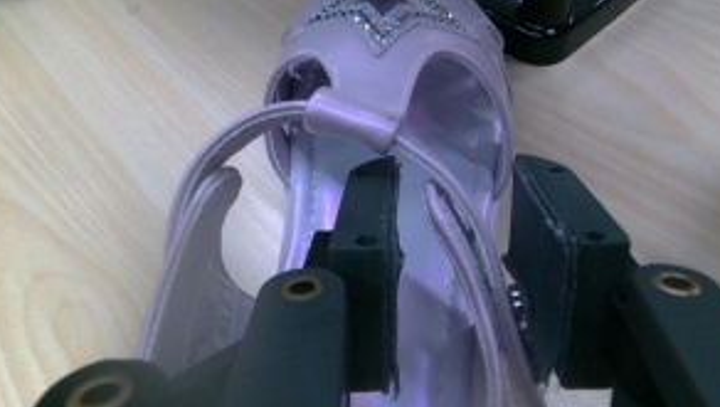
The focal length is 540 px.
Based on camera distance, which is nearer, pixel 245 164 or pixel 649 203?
pixel 649 203

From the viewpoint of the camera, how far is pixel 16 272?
16.3cm

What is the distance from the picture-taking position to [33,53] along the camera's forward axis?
0.736ft

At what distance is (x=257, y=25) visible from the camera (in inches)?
8.52

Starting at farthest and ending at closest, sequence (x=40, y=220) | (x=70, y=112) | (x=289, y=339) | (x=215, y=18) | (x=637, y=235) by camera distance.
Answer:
(x=215, y=18)
(x=70, y=112)
(x=40, y=220)
(x=637, y=235)
(x=289, y=339)

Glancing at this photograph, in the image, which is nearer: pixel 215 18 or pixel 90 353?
pixel 90 353

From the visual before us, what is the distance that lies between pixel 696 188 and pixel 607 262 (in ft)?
0.332

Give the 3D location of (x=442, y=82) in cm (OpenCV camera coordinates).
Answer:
(1.9, -2.8, 12.2)

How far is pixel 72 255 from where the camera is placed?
164 mm

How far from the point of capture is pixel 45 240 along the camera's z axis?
16.9cm

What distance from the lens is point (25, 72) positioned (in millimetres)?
217

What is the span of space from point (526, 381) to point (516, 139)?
3.96 inches

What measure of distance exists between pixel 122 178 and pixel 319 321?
0.137 metres

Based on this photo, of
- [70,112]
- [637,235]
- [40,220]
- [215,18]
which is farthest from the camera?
[215,18]

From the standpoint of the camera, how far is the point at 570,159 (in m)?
0.160

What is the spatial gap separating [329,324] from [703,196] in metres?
0.133

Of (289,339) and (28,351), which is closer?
(289,339)

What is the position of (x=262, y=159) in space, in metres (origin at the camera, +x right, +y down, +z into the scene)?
(-0.031, -0.015, 0.176)

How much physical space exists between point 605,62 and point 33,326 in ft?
0.639

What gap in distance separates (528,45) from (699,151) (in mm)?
65

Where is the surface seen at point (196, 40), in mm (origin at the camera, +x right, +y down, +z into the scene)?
(-65, -65, 216)

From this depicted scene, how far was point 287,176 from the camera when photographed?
147 mm

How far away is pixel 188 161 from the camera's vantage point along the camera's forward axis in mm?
180
